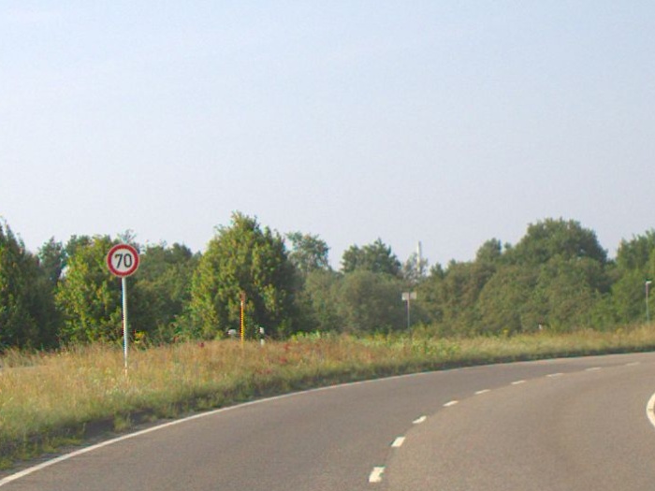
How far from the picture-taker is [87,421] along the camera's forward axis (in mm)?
41552

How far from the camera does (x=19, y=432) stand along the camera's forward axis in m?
35.6

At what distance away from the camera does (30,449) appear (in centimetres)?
3417

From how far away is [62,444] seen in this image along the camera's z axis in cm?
3694
